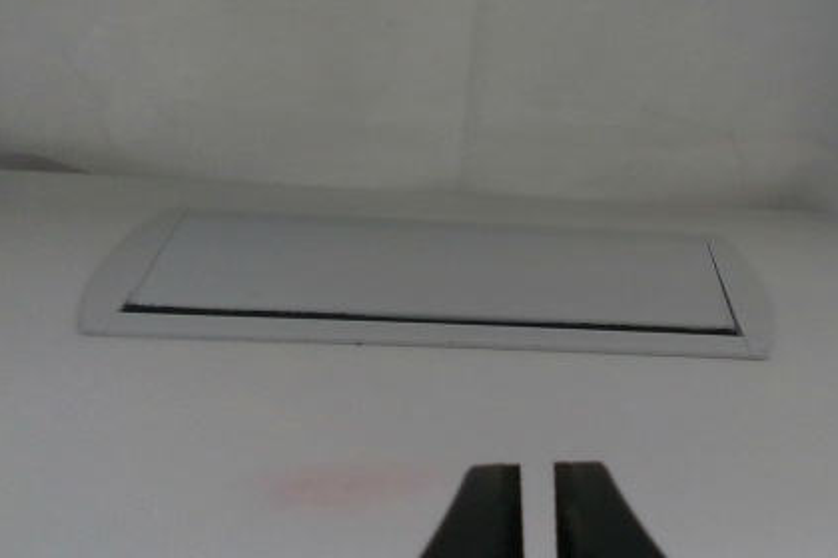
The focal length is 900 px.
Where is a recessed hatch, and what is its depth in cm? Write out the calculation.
Pixel: (218, 276)
Edge pixels: (98, 271), (762, 294)
Span in pixels = √((762 − 98)² + (294 − 271)²) = 664 px
True span ≈ 34.3 cm
Depth = focal length × true span ÷ span in pixels = 900 × 34.3 ÷ 664 = 46.5 cm
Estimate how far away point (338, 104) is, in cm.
53.9
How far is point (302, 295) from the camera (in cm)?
45.1
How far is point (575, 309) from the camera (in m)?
0.460
